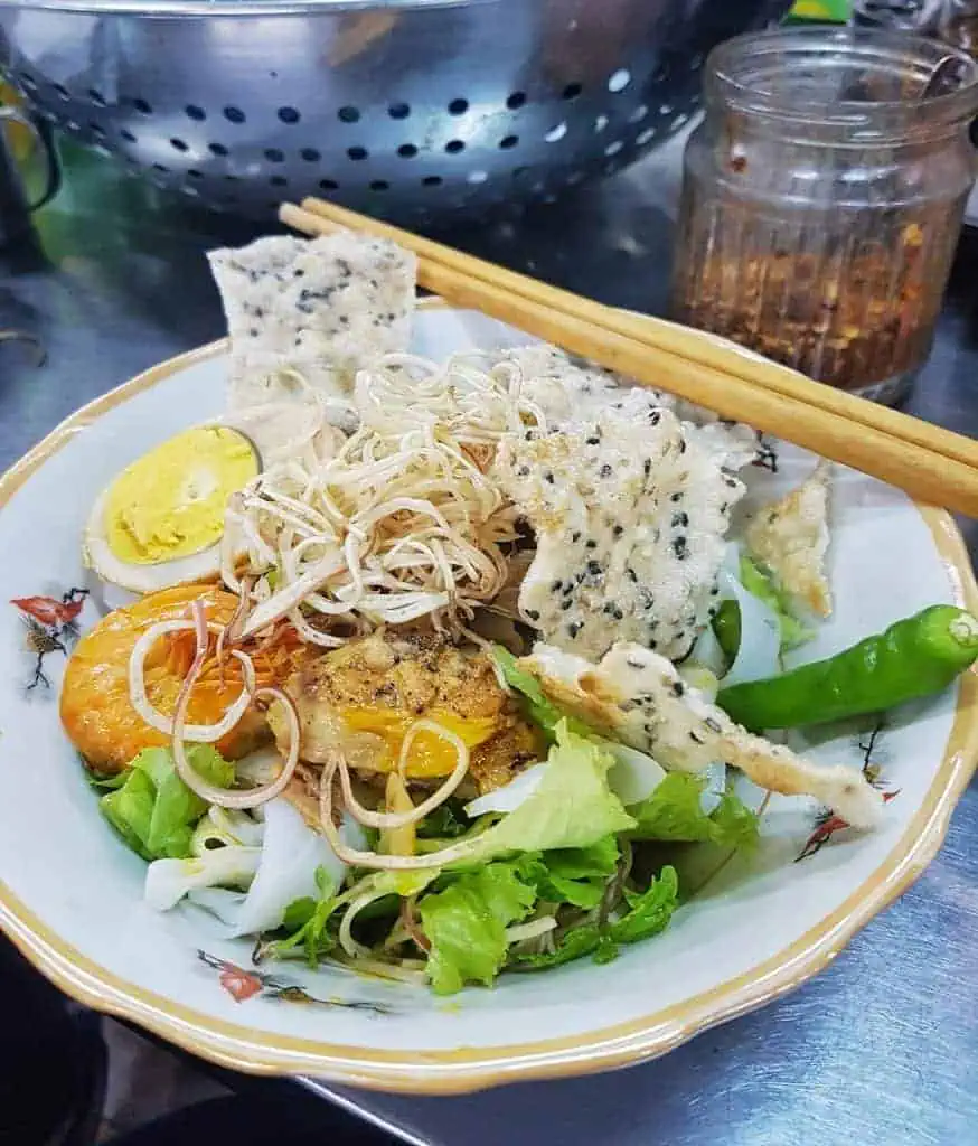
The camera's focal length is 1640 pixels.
Operator: distance camera the rice cracker with sesame seeds at x=687, y=725
Report lengths in cm. No need to be exact. Digits only.
Robot: 31
Operator: How far off is the halved boiled egg from whoever took this picture? Report lengths in cm. No need to be exact. Digits only.
Robot: 38
Operator: Camera distance of the cooked shrimp? Report lengths in cm. No need to be exact. Digits only.
Robot: 35
Operator: Let me know whether the spot at pixel x=903, y=601 is farther from the camera than 40 centimetres. Return a boolean.
Robot: False
Operator: I'd like the distance from the camera to the spot at pixel x=936, y=757. Report lengths in cm. No need to be exact. Digits only.
Robot: 31
Operator: how far away is the spot at pixel x=130, y=5 from the camera in this shot
Report lengths in cm. No need to be exact. Digits only.
Robot: 40
